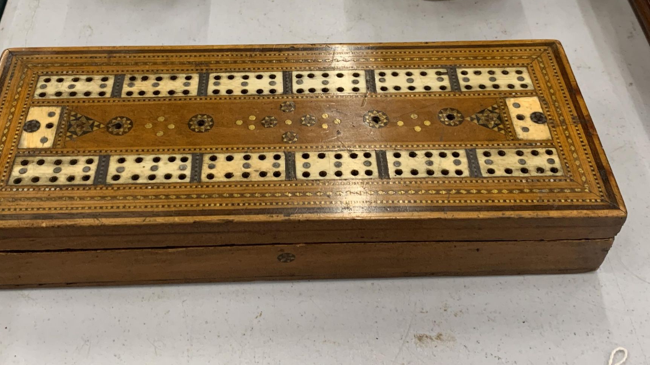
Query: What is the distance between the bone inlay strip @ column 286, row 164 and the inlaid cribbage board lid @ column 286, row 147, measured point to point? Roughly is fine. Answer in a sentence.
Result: The bone inlay strip @ column 286, row 164 and the inlaid cribbage board lid @ column 286, row 147 are 9 mm apart.
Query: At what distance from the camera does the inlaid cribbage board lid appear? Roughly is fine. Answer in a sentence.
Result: The depth at the inlaid cribbage board lid is 468 mm.
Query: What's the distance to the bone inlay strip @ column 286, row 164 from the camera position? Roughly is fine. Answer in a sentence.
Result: The z-distance from the camera to the bone inlay strip @ column 286, row 164 is 462 mm.
